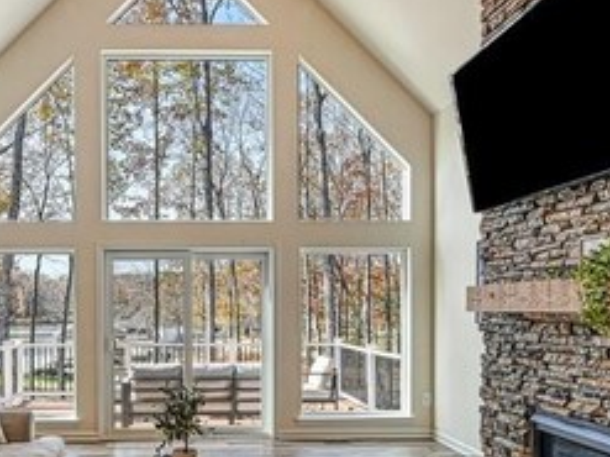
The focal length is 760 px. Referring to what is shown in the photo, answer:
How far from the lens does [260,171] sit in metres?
7.95

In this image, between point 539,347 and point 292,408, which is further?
point 292,408

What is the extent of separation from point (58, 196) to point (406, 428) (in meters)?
4.23

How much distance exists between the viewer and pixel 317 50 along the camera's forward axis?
7.99 metres

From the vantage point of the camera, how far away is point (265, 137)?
797 centimetres

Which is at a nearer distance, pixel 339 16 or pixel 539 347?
pixel 539 347

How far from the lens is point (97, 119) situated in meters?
7.57

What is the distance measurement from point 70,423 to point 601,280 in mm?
5336

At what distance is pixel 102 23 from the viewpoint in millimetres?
7625

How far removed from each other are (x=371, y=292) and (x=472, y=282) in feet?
4.22

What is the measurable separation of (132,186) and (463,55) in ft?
10.9

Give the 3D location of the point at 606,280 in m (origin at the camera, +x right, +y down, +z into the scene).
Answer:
(1.31, 0.25, 3.64)

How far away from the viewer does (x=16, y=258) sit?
7.40 m

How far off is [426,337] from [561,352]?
3587mm

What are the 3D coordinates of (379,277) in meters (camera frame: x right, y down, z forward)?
(0.72, 0.53, 8.03)

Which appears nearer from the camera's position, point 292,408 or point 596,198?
point 596,198

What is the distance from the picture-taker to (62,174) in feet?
24.8

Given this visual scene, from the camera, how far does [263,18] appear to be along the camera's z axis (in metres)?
7.94

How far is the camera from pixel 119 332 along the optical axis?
7517mm

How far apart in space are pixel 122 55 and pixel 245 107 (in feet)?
4.44

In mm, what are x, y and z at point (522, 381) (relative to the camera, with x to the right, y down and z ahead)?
(1289, 949, 4829)
